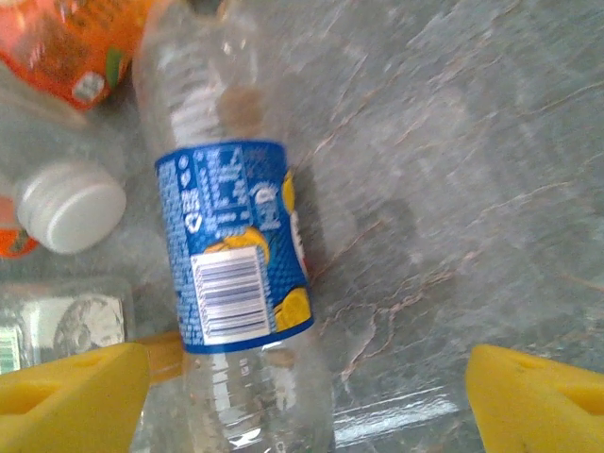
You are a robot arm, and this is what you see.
Which sits in front relative to the camera, pixel column 130, row 196 or the blue label @ column 236, row 245? Return JSON. Answer: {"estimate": "blue label @ column 236, row 245"}
Which sits in front relative to the camera, pixel column 66, row 388 or pixel column 454, row 65? Return JSON. Answer: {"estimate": "pixel column 66, row 388"}
Which sits in front relative to the camera, pixel column 572, row 286 or pixel column 210, row 171? Return JSON. Answer: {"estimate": "pixel column 210, row 171"}
So how far away from us is pixel column 88, row 75 in this picture (centimeters)? Roughly is fine. Return JSON. Answer: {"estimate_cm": 17}
